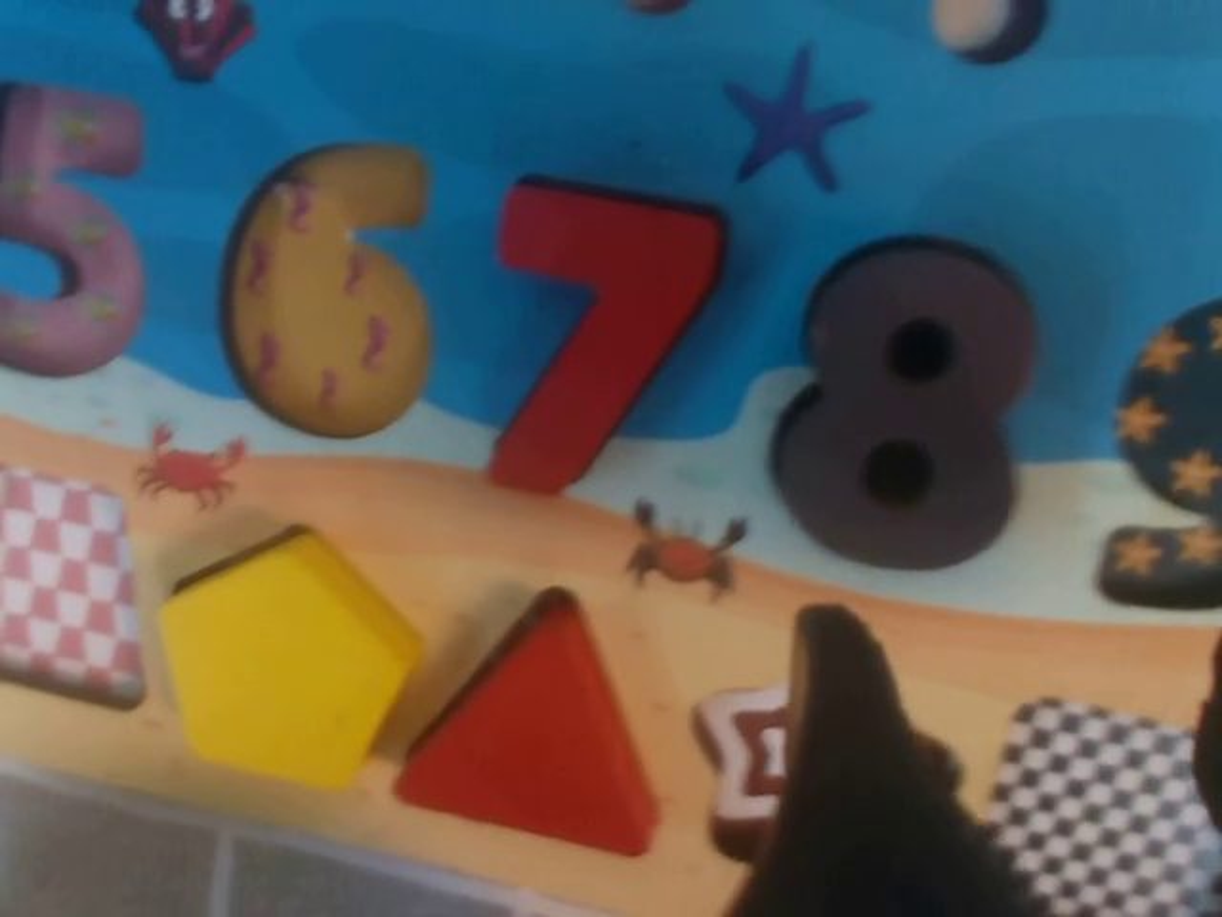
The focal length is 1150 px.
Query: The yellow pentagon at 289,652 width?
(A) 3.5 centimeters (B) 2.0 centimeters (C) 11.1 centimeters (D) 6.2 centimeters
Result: (A) 3.5 centimeters
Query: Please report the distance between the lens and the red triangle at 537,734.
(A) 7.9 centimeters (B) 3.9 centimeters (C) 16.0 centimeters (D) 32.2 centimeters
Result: (C) 16.0 centimeters
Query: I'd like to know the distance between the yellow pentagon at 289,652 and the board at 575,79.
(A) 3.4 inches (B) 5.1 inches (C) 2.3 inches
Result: (A) 3.4 inches
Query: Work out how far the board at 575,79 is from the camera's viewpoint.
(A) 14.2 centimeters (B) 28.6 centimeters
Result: (A) 14.2 centimeters
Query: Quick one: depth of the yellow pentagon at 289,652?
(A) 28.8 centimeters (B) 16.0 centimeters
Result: (B) 16.0 centimeters
